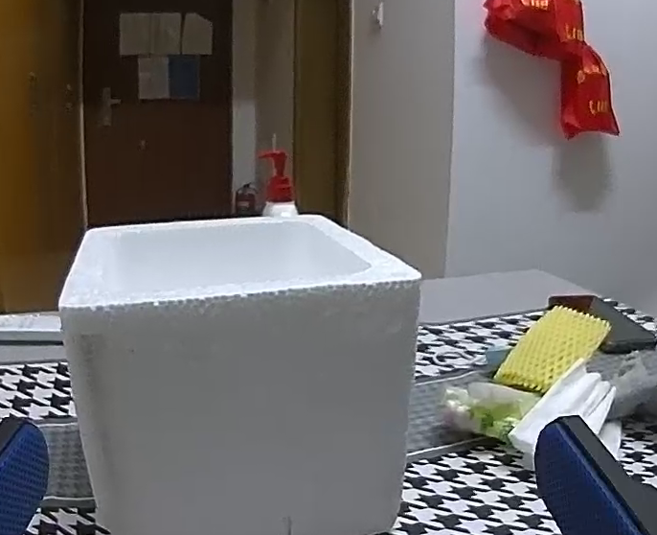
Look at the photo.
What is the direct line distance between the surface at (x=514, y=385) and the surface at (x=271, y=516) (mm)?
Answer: 269
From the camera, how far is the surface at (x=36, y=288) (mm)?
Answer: 1956
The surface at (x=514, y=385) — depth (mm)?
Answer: 485
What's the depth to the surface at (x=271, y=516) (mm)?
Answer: 298
